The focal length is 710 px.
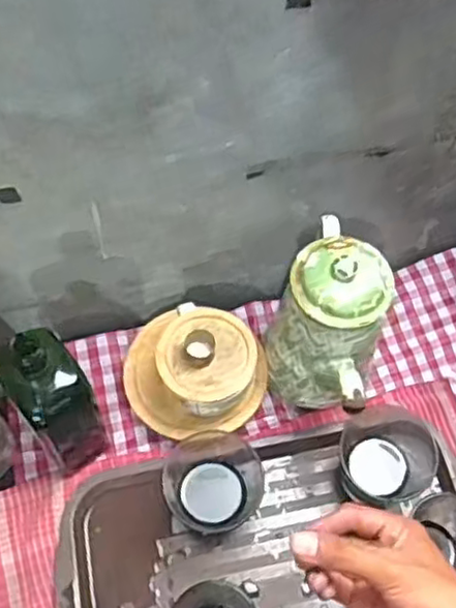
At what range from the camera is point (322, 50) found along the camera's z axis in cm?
54.7

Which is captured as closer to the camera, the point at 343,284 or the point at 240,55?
the point at 240,55

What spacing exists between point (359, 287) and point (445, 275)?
0.898ft

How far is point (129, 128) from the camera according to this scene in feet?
1.87

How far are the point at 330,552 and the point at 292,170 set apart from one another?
1.234ft

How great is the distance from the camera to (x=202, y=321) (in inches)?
28.78

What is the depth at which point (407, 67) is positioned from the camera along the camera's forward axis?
585 millimetres

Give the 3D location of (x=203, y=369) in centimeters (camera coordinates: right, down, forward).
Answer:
(-2.4, 6.5, 70.4)

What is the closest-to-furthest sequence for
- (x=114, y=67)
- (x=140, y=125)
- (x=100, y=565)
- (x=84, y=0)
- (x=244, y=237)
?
1. (x=84, y=0)
2. (x=114, y=67)
3. (x=140, y=125)
4. (x=100, y=565)
5. (x=244, y=237)

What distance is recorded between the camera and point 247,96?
0.58m

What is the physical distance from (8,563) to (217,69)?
0.52 metres

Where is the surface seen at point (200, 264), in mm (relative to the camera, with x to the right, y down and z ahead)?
(-30, -43, 773)

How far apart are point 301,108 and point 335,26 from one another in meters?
0.09

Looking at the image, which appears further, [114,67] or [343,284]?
[343,284]

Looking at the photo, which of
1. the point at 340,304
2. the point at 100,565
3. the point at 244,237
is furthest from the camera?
the point at 244,237

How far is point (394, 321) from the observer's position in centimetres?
84.9

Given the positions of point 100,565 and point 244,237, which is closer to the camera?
point 100,565

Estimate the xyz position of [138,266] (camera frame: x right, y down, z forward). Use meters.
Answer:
(-0.098, -0.041, 0.780)

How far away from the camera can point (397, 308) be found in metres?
0.85

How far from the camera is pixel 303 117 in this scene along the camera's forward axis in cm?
61.6

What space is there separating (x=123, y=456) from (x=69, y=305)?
0.18 metres

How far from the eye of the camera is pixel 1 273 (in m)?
0.71

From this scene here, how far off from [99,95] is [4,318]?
33.5cm
